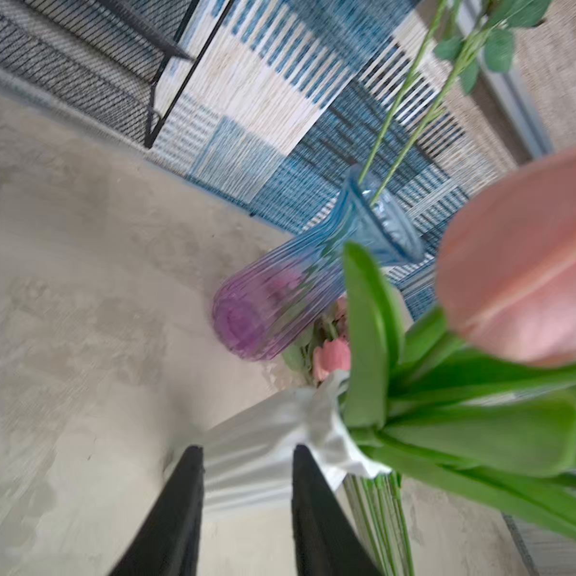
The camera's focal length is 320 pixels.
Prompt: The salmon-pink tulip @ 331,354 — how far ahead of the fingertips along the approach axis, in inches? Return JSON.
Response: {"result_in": 10.9}

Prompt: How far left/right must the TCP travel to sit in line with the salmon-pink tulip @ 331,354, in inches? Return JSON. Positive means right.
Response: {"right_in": 4.2}

